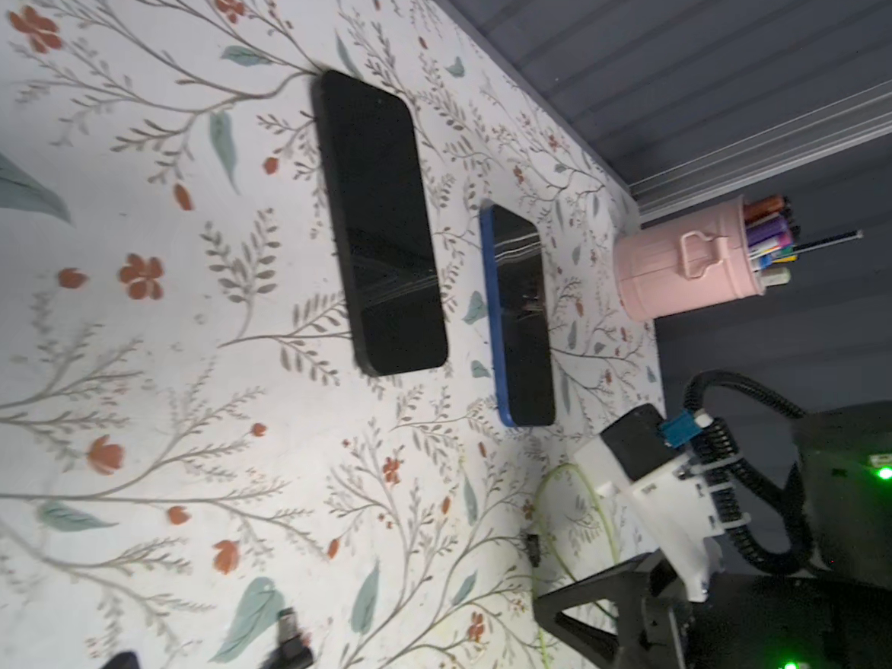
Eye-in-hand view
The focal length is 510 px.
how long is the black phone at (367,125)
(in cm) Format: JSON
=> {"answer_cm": 14.8}
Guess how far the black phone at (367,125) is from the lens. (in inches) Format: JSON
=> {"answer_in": 10.8}
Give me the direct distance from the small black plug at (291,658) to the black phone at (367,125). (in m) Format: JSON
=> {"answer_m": 0.243}
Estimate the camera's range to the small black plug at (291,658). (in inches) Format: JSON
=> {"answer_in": 7.9}
